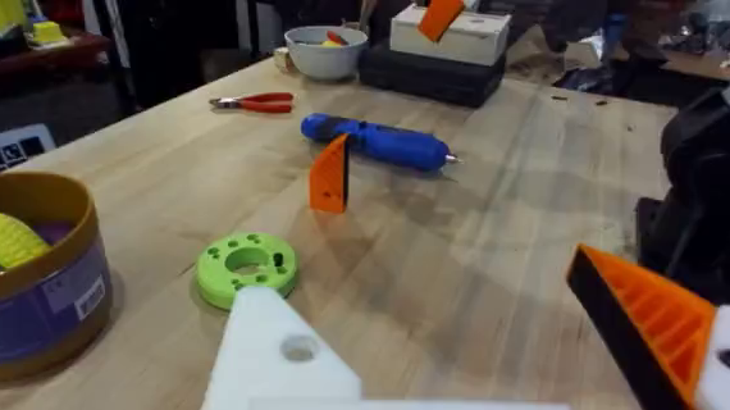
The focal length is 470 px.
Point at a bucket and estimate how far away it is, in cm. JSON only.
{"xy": [28, 308], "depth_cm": 29.7}
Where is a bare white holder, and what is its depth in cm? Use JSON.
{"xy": [277, 372], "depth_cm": 12.5}
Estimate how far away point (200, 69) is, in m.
2.392
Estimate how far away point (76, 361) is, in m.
0.345
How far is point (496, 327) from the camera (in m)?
0.388
